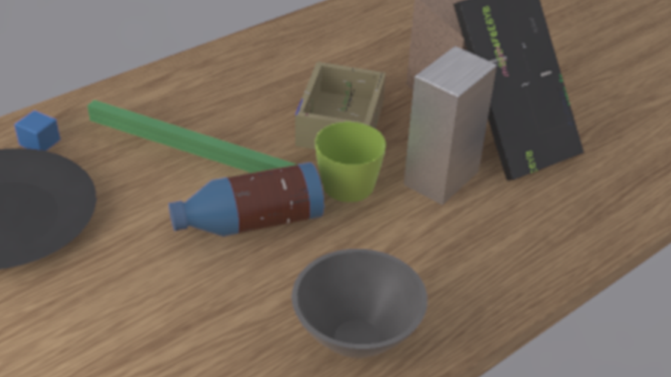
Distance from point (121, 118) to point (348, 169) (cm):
28.9cm
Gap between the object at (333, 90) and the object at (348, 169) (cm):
1.7cm
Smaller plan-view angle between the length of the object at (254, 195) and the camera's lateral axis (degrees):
18 degrees
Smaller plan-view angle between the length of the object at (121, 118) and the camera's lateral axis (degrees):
24 degrees
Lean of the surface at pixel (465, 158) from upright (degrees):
0 degrees
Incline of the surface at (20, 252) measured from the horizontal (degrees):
20 degrees
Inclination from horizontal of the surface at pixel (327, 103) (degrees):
1 degree
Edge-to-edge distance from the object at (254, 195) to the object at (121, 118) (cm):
0.8cm
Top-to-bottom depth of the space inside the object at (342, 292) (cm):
5.8cm
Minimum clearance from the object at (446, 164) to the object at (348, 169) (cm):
2.5cm
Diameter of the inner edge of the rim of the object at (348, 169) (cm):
7.5cm
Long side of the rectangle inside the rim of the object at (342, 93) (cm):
9.9cm
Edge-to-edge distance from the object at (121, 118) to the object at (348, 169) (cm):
1.2cm
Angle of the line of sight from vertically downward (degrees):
49 degrees
